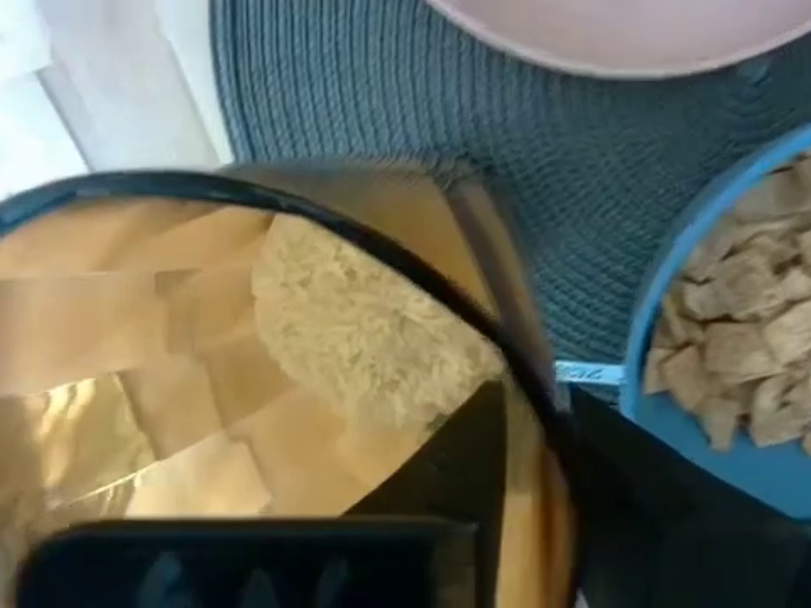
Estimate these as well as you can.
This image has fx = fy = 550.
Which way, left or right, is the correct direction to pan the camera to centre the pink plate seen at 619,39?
right
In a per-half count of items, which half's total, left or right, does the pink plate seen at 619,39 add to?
right
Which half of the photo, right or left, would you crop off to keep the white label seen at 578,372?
left
